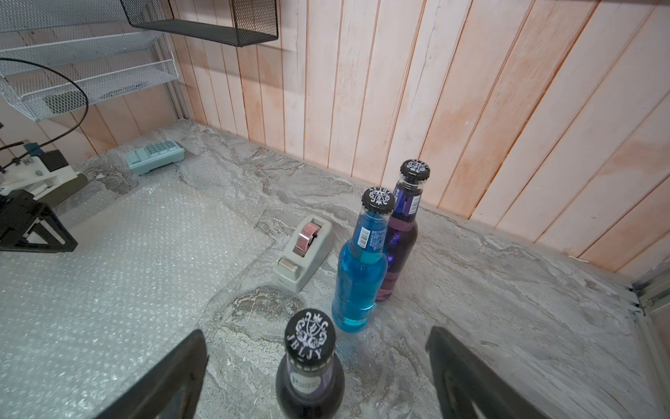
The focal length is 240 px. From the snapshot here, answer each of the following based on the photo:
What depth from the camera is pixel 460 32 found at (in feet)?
1.224

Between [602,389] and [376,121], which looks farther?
[376,121]

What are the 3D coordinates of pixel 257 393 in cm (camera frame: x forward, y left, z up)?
(27.8, 9.3, -20.3)

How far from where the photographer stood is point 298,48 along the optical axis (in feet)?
1.634

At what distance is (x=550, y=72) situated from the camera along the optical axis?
0.353m

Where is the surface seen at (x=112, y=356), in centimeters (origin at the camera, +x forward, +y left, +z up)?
(29.0, 28.9, -17.7)

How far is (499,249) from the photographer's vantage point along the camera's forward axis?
1.484 feet

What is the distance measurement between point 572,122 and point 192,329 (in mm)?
612

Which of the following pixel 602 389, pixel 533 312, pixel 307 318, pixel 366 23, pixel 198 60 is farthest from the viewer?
pixel 198 60

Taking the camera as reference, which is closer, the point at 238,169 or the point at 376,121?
the point at 376,121

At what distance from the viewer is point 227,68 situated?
1.999 ft

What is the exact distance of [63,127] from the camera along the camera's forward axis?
531 mm

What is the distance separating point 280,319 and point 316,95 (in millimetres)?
436

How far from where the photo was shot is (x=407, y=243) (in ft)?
0.938

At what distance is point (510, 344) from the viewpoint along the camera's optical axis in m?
0.338

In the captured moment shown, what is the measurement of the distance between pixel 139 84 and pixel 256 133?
0.305m

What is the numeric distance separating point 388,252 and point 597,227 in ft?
1.260
